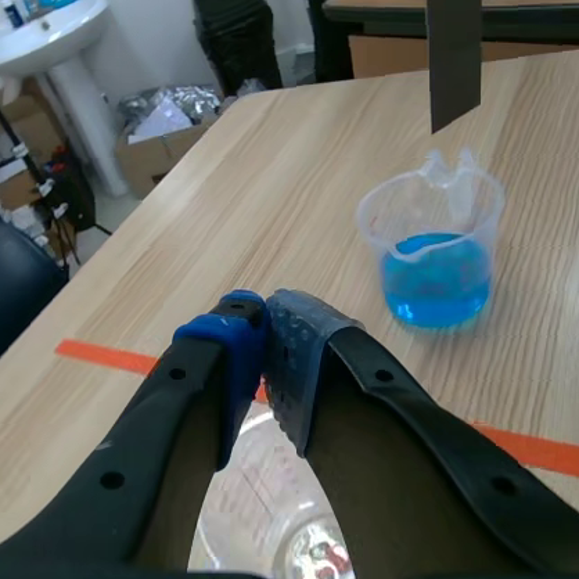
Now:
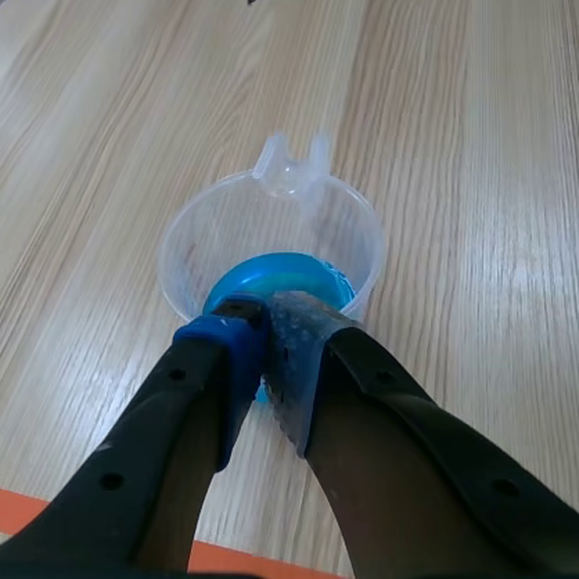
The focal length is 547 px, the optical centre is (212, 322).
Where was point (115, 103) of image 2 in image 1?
[315, 161]
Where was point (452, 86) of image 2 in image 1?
out of view
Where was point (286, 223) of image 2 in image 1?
[440, 209]
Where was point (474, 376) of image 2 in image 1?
out of view
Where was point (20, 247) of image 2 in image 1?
[245, 246]
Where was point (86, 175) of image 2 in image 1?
[293, 204]
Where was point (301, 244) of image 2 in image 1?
[451, 226]
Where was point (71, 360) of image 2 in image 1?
hidden
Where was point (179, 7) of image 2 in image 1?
[364, 100]
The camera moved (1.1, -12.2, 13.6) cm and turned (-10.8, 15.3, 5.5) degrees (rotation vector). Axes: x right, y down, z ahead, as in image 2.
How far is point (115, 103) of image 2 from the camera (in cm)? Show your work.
Same point in image 1: (315, 161)
Lens distortion: small
Without the rotation = (315, 161) rotated by (10.8, -15.3, -5.5) degrees = (147, 40)
Disparity in y = 40 − 103 = -63 px
Pixels from centre = 40 − 322 = -282 px
Depth = (focal length × move down − pixels from centre × move ahead) / disparity = (547 × (-12.2) − (-282) × 13.6) / (-63) = (-6673.4 − (-3835.2)) / (-63) = -2838.2 / (-63) = 45.1 cm
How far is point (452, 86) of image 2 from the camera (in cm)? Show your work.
Same point in image 1: out of view, so can't triangulate
Estimated depth ≈ 38.2 cm
